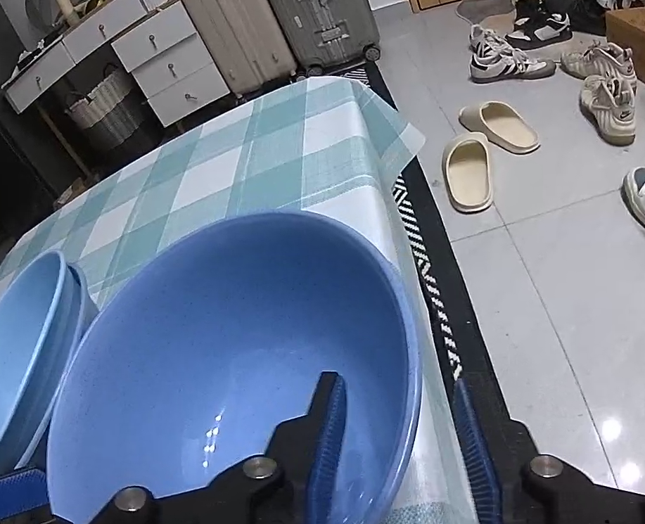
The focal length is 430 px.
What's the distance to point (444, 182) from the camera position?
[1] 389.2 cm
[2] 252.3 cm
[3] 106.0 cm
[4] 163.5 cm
3
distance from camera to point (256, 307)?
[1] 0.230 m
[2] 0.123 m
1
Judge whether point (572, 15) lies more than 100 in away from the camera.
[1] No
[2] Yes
1
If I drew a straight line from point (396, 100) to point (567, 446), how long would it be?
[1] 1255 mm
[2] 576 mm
1
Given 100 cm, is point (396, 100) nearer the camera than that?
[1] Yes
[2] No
2
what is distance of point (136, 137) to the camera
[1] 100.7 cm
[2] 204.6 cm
2
